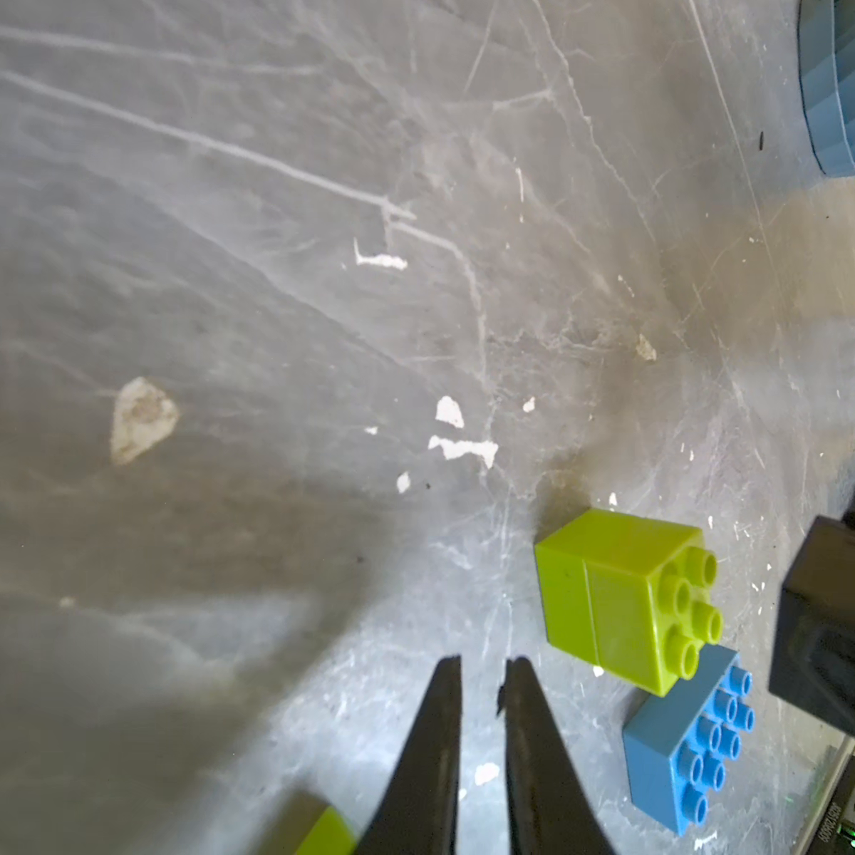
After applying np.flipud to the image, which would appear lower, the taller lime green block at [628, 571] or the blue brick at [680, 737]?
the taller lime green block
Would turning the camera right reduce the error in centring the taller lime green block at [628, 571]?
yes
